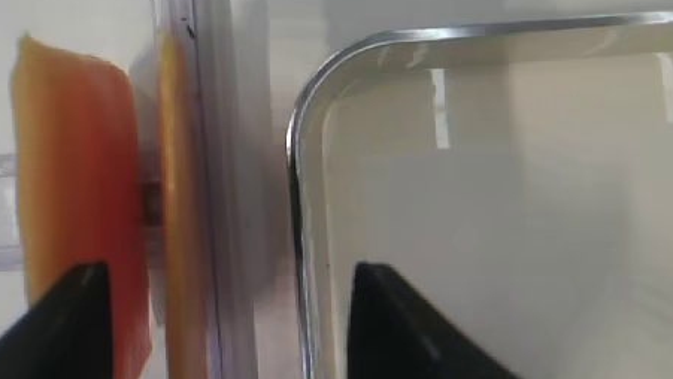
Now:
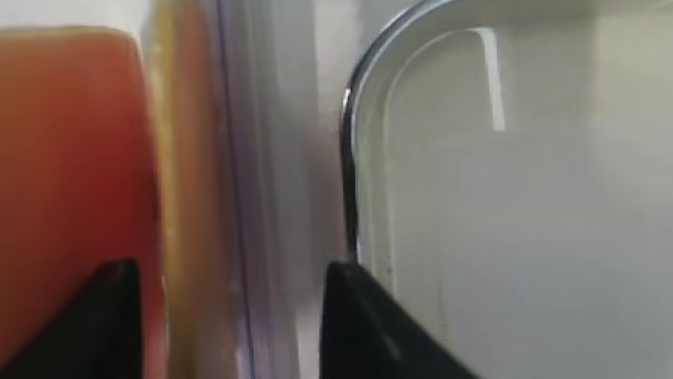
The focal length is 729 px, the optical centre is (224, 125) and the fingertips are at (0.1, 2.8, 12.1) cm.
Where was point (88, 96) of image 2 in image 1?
[107, 116]
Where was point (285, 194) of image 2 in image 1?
[244, 202]
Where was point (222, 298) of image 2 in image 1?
[198, 289]
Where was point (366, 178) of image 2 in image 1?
[308, 188]
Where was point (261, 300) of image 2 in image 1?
[227, 291]
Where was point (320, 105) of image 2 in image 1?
[272, 130]
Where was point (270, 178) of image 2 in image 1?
[233, 188]
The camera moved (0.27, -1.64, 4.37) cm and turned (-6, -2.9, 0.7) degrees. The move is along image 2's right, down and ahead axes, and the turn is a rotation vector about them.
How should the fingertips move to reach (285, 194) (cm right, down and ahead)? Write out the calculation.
Same point in image 1: (244, 202)
Lens distortion: small
Corrected for the turn = (244, 202) rotated by (6, 2.9, -0.7) degrees = (281, 125)
Shift in y = 125 - 194 = -69 px
Pixels from centre = 125 - 125 = 0 px
Depth = (focal length · move down - pixels from centre · move ahead) / shift = (729 · (-1.64) - 0 · 4.37) / (-69) = (-1195.56 - 0) / (-69) = -1195.56 / (-69) = 17.3 cm
Right of the camera = (x - centre x) · depth / focal length = (285 - 224) · 17.3 / 729 = 1.4 cm
Down from the camera = (y - centre y) · depth / focal length = (194 - 125) · 17.3 / 729 = 1.6 cm
From the fingertips = (right, down, depth) - fingertips = (1.4, 1.6, 17.3) - (0.1, 2.8, 12.1) = (1.3, -1.2, 5.2) cm
Between the fingers? no
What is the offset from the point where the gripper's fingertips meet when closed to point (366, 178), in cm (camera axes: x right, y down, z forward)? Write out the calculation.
Same point in image 1: (308, 188)
Lens distortion: small
Corrected for the turn = (308, 188) rotated by (6, 2.9, -0.7) degrees = (346, 110)
Shift in y = 110 - 178 = -68 px
Pixels from centre = 110 - 125 = -15 px
Depth = (focal length · move down - pixels from centre · move ahead) / shift = (729 · (-1.64) - (-15) · 4.37) / (-68) = (-1195.56 - (-65.55)) / (-68) = -1130.01 / (-68) = 16.6 cm
Right of the camera = (x - centre x) · depth / focal length = (366 - 224) · 16.6 / 729 = 3.2 cm
Down from the camera = (y - centre y) · depth / focal length = (178 - 125) · 16.6 / 729 = 1.2 cm
From the fingertips = (right, down, depth) - fingertips = (3.2, 1.2, 16.6) - (0.1, 2.8, 12.1) = (3.1, -1.6, 4.5) cm
Between the fingers? no
